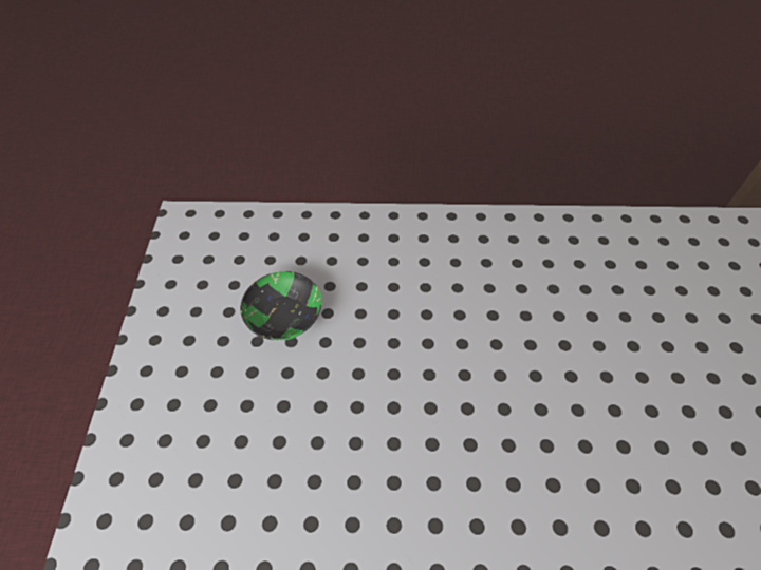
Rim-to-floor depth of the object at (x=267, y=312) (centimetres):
2.0
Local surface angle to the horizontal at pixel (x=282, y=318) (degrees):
0
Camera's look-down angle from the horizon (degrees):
55
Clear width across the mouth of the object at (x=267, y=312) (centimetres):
8.8
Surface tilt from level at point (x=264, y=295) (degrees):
34
